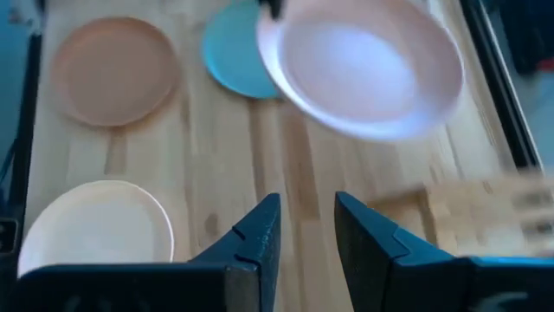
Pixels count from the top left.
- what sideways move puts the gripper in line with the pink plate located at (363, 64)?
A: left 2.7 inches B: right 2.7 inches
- B
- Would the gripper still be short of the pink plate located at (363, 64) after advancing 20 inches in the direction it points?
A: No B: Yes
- A
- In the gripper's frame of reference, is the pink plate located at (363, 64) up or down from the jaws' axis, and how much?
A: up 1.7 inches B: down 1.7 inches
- A
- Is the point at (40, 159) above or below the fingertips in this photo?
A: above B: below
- A
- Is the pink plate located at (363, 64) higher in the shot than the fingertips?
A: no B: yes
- B
